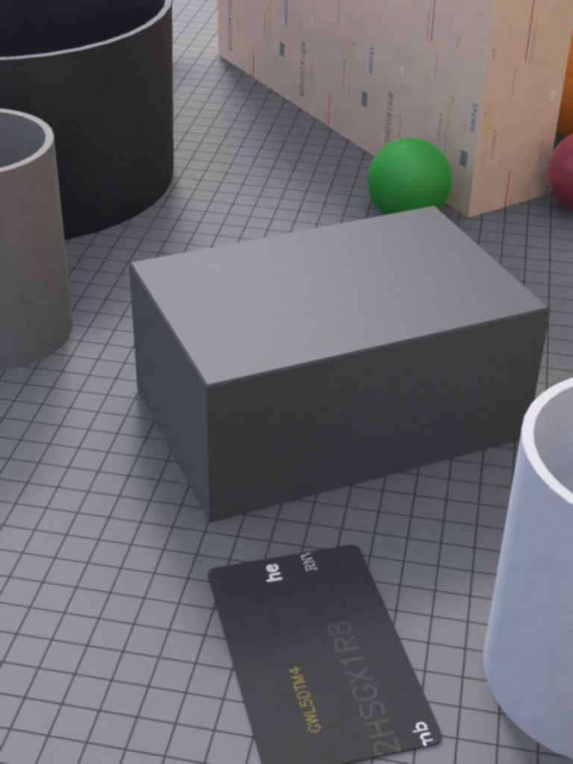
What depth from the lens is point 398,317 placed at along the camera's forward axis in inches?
16.62

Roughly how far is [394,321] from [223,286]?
0.065 metres

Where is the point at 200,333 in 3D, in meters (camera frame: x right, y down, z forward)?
(-0.030, -0.017, 0.411)

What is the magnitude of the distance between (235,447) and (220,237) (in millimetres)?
210

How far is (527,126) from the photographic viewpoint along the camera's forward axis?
0.602 meters

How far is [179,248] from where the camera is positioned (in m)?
0.583

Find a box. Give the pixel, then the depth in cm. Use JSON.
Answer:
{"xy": [332, 357], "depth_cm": 40.1}

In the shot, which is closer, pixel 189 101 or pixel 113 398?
pixel 113 398

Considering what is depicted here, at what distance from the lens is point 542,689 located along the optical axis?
0.337 m

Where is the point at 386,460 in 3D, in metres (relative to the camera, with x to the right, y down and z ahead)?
(0.037, 0.029, 0.439)

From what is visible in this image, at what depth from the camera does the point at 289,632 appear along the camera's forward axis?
0.380m

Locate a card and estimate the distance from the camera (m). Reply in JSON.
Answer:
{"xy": [320, 659], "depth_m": 0.371}

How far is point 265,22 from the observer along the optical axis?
732mm

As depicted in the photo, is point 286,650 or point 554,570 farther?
point 286,650

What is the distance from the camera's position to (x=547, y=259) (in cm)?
58.1

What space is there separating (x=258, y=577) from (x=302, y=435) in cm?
5.2

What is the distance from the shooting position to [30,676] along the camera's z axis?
1.195ft

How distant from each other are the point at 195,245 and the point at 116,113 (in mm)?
74

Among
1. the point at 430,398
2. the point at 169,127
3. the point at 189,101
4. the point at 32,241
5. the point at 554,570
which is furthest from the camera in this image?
the point at 189,101
